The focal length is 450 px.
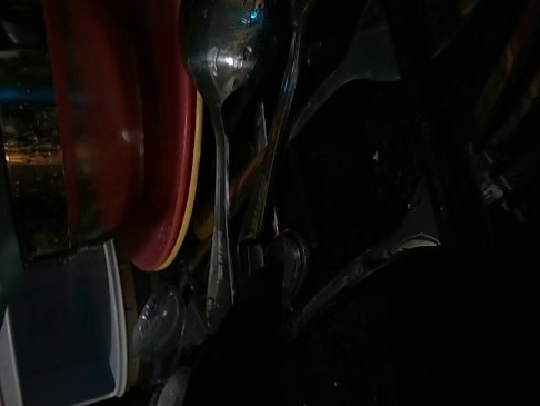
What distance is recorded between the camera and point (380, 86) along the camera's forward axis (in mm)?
101

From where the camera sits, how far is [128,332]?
413 mm

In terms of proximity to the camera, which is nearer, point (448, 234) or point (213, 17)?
point (448, 234)

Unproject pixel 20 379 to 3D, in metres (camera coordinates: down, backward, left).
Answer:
(0.158, -0.395, 0.222)

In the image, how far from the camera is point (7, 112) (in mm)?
176

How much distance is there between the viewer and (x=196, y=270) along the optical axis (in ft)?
0.773

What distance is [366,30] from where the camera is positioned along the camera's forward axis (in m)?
0.102

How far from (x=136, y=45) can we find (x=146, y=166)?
6.0 centimetres

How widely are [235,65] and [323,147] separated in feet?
0.156

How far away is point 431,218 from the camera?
0.091 metres

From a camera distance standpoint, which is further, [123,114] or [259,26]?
[123,114]

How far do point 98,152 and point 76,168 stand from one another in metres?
0.012

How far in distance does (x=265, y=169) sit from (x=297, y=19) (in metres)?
0.044

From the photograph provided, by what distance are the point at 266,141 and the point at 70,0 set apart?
0.393 ft

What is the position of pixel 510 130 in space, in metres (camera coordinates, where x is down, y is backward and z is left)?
(-0.013, -0.077, -0.043)

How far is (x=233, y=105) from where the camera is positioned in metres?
0.154

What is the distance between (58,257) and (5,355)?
0.206 m

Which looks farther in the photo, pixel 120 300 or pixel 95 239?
pixel 120 300

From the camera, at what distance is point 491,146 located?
79 mm

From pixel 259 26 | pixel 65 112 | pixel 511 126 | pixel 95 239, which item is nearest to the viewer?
pixel 511 126

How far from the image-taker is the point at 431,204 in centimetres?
9.1

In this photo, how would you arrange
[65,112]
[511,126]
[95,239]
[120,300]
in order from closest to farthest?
[511,126]
[65,112]
[95,239]
[120,300]

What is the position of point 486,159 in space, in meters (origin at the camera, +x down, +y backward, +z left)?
(-0.008, -0.080, -0.041)
